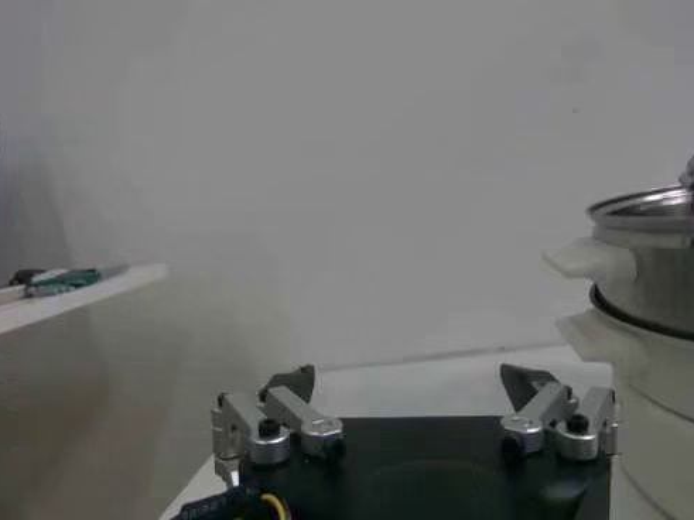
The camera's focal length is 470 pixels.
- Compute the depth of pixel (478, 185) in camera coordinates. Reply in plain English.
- Roughly 25.1 in from the viewpoint.
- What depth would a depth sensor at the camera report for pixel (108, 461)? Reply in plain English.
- That's 32.5 in.
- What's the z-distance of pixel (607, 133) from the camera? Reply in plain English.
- It's 23.4 in away.
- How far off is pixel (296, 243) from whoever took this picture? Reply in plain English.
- Its depth is about 27.6 in.
